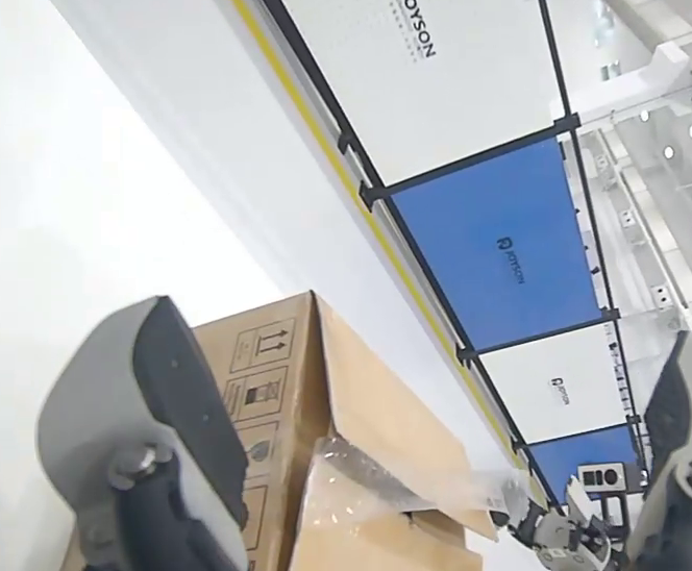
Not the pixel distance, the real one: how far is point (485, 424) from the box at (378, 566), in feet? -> 12.2 feet
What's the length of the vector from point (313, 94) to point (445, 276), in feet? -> 4.3 feet
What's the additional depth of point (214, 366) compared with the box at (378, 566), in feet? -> 0.2 feet
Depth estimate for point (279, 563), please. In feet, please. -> 0.8 feet
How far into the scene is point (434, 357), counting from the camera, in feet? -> 10.3 feet
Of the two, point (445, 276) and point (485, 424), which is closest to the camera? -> point (445, 276)
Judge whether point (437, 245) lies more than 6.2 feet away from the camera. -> yes
